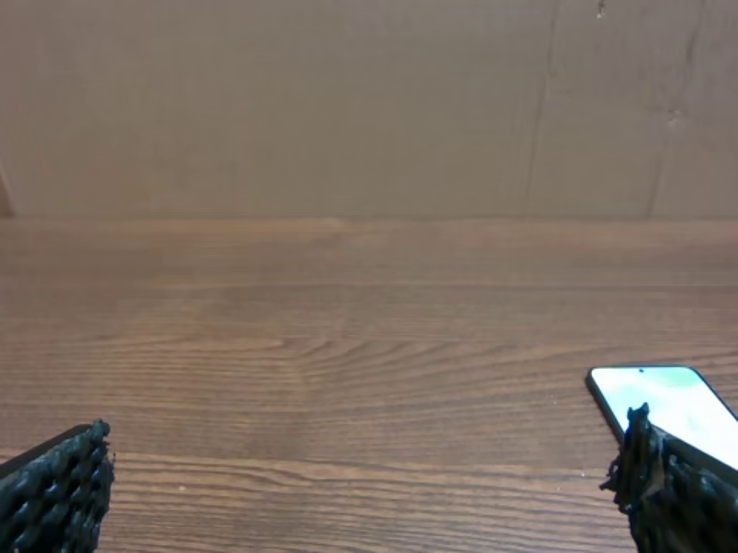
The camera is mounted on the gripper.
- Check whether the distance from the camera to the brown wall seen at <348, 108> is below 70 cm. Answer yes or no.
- Yes
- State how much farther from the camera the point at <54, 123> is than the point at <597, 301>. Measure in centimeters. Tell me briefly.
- That's about 13.7 cm.
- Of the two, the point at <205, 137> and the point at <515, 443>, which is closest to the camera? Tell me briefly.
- That would be the point at <515, 443>.
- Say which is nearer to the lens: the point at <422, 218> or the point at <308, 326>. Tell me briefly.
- That would be the point at <308, 326>.
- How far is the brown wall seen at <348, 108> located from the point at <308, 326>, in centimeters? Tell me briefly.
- I'd say 27.6 cm.
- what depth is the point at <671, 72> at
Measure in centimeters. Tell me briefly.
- The depth is 53.9 cm.
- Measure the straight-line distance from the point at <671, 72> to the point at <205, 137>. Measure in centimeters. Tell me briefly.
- About 52.2 cm, straight-line.
